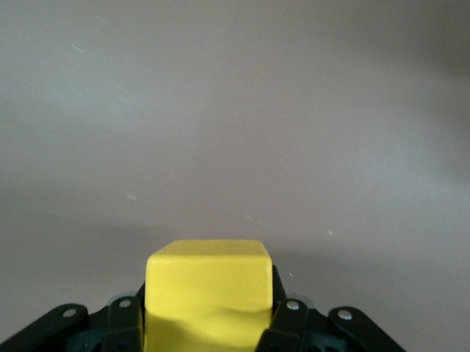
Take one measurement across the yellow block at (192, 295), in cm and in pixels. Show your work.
Physical size ~ 4.9 cm
Endpoints: (145, 295), (272, 295)
Size in pixels = 272 - 145 = 127 px
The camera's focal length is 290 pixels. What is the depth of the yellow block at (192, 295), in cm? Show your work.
Depth = focal length * physical size / size in pixels = 290 * 4.9 / 127 = 11.2 cm
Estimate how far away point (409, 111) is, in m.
0.28
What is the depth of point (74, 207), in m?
0.26
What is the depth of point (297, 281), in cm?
27.3
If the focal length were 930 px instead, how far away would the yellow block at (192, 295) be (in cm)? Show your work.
Depth = focal length * physical size / size in pixels = 930 * 4.9 / 127 = 35.9 cm
